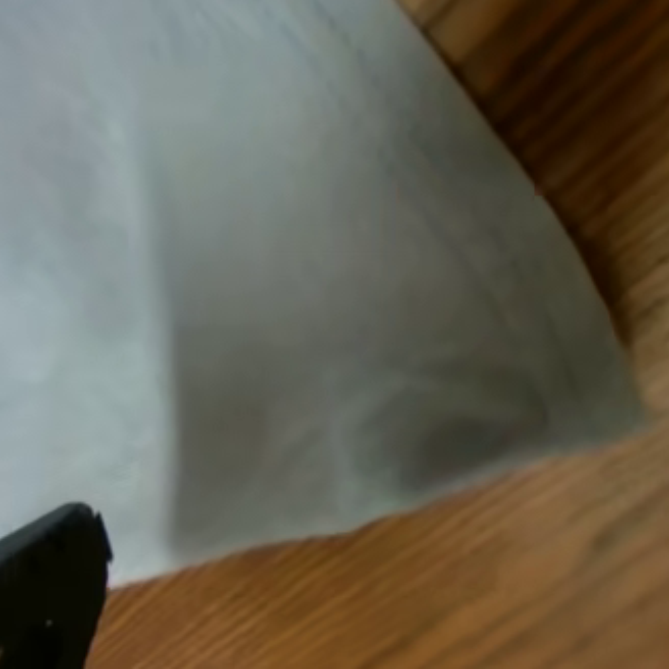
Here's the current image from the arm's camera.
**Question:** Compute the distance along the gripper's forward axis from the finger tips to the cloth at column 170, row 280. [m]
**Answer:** Roughly 0.037 m.

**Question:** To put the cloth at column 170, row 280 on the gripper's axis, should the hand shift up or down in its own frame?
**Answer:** Up.

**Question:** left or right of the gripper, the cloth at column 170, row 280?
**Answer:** Left.

